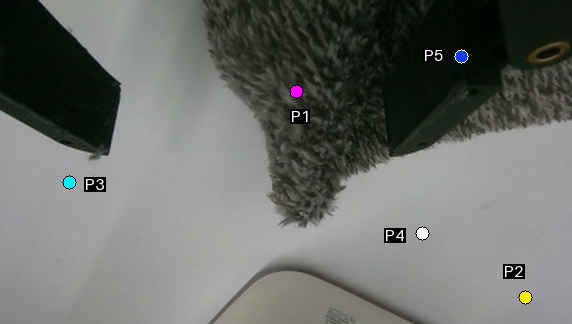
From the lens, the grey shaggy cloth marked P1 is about 8 centimeters away.
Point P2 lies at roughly 21 centimeters from the camera.
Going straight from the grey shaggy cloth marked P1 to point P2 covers 23 centimeters.
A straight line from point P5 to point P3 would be 20 centimeters long.
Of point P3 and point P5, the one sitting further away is point P3.
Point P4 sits 18 centimeters from the camera.
